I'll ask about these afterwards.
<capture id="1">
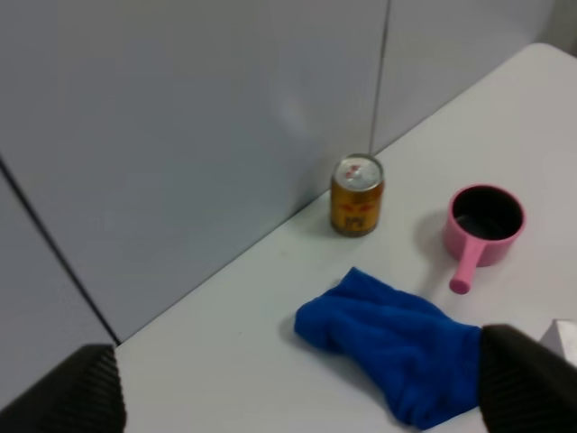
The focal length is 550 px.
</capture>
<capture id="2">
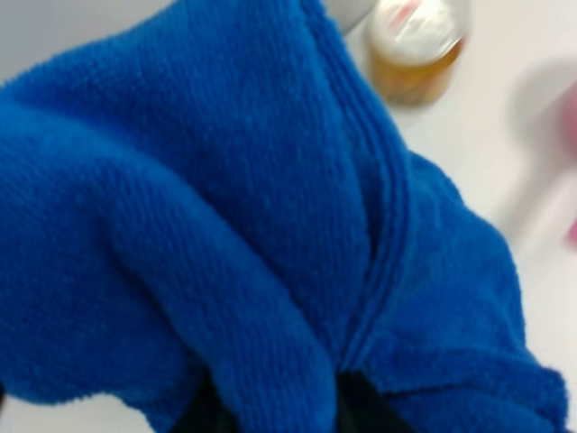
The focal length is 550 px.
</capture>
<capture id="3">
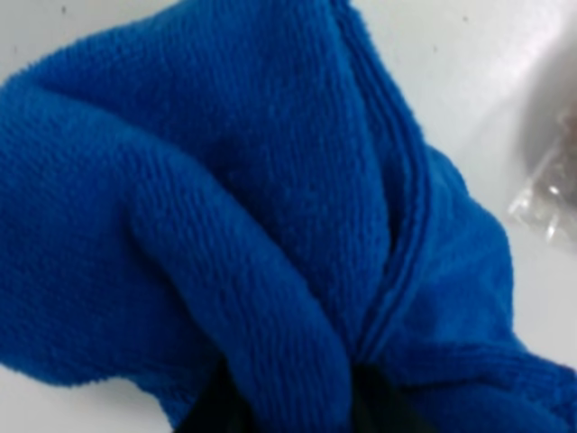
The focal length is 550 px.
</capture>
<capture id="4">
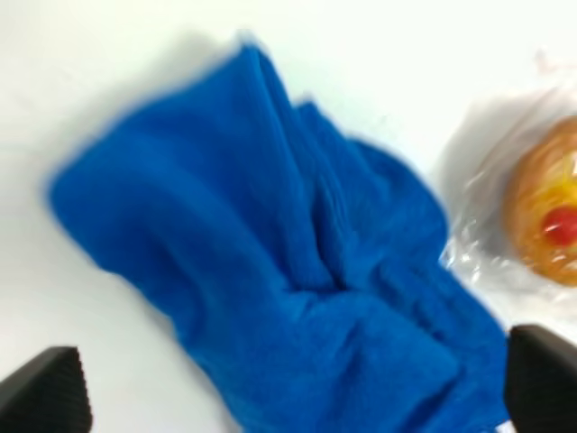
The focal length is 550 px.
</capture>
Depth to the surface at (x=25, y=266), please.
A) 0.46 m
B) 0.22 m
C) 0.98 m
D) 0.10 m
B
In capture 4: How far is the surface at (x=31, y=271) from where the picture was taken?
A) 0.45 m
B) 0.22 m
B
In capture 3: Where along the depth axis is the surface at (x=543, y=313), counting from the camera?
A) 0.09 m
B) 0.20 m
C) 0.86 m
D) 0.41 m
B
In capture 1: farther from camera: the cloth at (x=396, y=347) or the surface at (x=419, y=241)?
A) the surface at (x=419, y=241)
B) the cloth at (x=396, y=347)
A
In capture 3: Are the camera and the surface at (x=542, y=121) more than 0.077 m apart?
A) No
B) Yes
B
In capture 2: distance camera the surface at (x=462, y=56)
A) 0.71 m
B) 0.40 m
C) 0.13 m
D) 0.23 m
B
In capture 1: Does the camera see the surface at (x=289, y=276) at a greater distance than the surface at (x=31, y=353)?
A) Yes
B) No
A
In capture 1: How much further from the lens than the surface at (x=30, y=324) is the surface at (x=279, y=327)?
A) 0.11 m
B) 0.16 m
A
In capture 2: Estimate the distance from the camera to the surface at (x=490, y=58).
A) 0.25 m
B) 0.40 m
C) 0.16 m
B
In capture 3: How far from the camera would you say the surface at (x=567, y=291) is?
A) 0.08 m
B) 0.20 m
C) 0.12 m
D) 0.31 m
B
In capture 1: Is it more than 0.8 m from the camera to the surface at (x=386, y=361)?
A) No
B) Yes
A
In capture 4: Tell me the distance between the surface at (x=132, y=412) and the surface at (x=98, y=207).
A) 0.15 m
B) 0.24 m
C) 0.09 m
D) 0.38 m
C
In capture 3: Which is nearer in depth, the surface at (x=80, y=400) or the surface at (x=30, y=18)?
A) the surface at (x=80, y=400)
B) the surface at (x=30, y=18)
B
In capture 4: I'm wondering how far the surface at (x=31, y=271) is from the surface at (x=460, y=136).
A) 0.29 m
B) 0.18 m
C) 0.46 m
B
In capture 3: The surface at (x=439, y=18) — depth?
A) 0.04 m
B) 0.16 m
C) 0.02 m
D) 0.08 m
B
